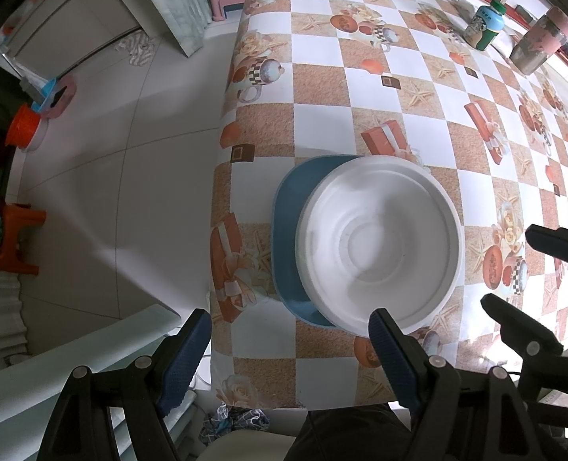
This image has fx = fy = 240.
Operator: Is point (395, 295) set back farther from the camera than point (182, 78)?
Robot: no
Operator: Straight-line distance, point (463, 108) to point (222, 314) (cm)?
Robot: They're about 39.3cm apart.
Operator: Which is further off, the checked tablecloth located at (323, 86) or point (405, 324)?
Robot: The checked tablecloth located at (323, 86) is the farther one.
